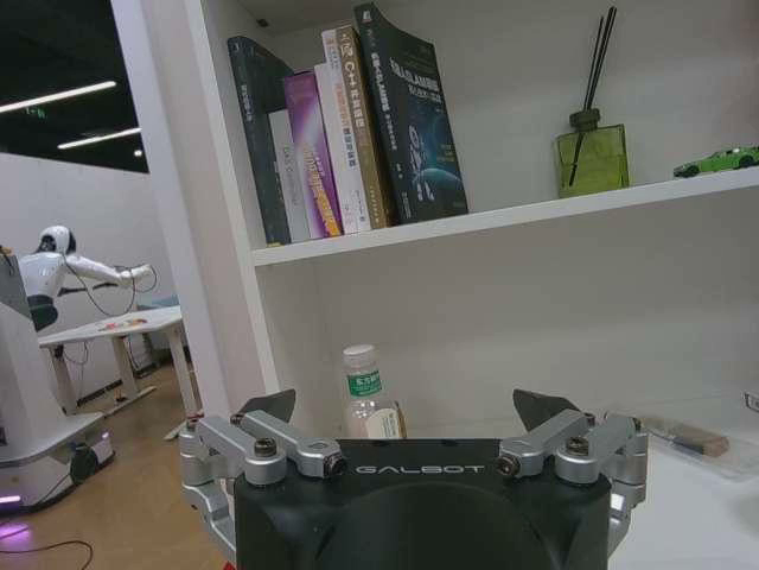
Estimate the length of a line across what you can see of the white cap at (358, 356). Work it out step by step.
True size ≈ 4.2 cm
Opposite edges: (343, 356), (375, 356)
Size in the image = 375 - 343 = 32 px
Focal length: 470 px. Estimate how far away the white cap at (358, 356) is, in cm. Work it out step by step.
Depth = focal length × true size / size in the image = 470 × 4.2 / 32 = 61.7 cm
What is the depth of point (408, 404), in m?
0.80
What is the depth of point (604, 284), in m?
0.73
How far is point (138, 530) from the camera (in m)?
2.02
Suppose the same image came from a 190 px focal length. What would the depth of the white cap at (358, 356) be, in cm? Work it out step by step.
Depth = focal length × true size / size in the image = 190 × 4.2 / 32 = 24.9 cm
